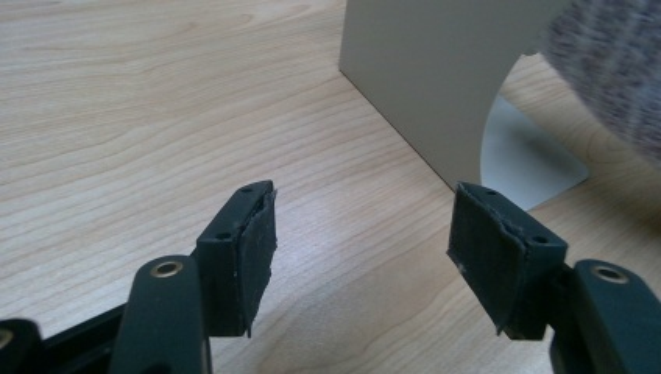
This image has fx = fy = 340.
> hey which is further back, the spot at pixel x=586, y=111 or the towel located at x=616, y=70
The spot at pixel x=586, y=111
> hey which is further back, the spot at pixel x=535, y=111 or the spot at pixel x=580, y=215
The spot at pixel x=535, y=111
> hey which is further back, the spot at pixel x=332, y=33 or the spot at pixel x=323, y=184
The spot at pixel x=332, y=33
